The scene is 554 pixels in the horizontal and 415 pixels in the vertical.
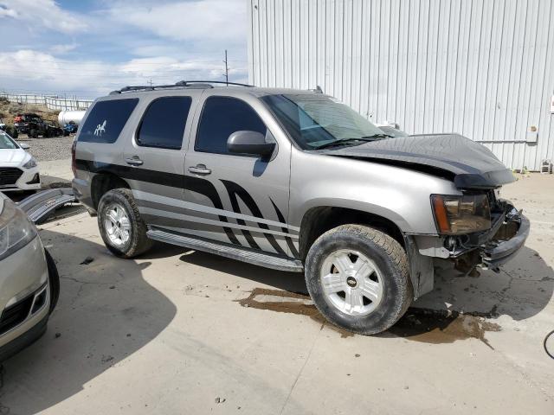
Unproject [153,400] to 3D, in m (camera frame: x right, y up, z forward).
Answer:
(-0.75, -1.18, 2.65)

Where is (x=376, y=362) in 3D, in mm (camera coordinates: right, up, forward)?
(680, -1066, 2990)

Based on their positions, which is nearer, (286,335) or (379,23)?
(286,335)

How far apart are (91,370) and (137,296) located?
47.5 inches

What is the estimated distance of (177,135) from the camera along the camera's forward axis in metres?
4.33

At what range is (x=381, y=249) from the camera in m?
3.07

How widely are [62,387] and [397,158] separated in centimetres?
268

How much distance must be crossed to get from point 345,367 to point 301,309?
91 centimetres

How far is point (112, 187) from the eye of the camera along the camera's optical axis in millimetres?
5266

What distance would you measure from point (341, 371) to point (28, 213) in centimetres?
608

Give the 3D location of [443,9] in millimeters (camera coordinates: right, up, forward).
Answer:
(4190, 4996, 10961)

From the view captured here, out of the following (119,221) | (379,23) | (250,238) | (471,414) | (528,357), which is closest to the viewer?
(471,414)

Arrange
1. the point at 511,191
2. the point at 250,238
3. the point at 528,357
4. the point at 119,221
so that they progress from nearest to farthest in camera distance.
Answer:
1. the point at 528,357
2. the point at 250,238
3. the point at 119,221
4. the point at 511,191

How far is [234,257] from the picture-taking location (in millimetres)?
3906

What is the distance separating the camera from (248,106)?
3859mm

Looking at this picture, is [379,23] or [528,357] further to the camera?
[379,23]

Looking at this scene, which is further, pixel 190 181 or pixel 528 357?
pixel 190 181

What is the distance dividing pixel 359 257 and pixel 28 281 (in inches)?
87.7

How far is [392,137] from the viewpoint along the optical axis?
4.31 m

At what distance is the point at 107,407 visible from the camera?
2.60m

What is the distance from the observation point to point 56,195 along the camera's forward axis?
792cm

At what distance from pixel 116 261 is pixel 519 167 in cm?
1024

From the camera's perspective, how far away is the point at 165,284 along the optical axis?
4.41 metres
